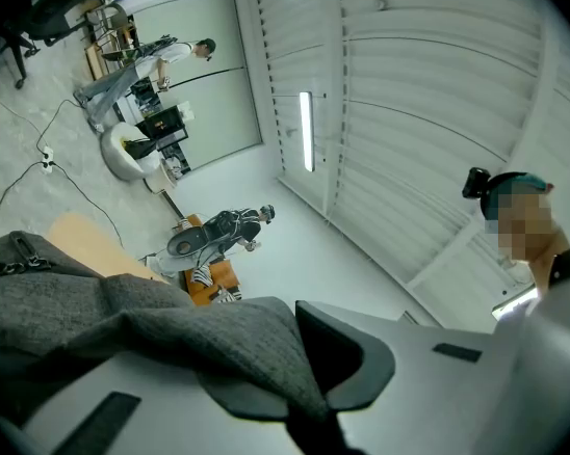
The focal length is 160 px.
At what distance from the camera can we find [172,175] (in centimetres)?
244.4

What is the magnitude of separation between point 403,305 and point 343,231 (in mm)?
1429

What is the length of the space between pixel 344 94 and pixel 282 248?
2.328m

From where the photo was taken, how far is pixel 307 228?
280.8 centimetres

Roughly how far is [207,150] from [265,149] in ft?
4.074

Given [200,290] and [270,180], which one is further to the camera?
[270,180]

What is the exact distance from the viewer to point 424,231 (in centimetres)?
137.3

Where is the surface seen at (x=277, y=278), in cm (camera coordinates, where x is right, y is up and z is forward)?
(-11.8, -75.9, 224.1)

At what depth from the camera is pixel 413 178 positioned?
125.6 centimetres

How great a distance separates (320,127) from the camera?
6.565ft

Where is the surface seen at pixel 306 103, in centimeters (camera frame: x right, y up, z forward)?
(23.7, 144.3, 153.2)

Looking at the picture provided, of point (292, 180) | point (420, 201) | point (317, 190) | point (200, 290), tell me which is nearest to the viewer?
point (420, 201)

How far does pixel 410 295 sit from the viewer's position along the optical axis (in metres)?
1.760

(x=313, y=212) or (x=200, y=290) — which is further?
(x=313, y=212)

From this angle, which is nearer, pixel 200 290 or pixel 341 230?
pixel 200 290

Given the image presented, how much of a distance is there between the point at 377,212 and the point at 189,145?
338.3 cm

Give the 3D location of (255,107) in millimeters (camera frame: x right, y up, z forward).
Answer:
(-607, 2408, 2681)

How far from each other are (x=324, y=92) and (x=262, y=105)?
1550 millimetres

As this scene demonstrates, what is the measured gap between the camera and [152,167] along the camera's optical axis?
5.238ft

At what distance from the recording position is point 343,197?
7.741 feet

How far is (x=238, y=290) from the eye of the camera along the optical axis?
2.104m

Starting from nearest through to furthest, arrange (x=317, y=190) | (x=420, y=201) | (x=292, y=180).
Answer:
(x=420, y=201), (x=317, y=190), (x=292, y=180)

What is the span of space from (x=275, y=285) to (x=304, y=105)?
7.844ft
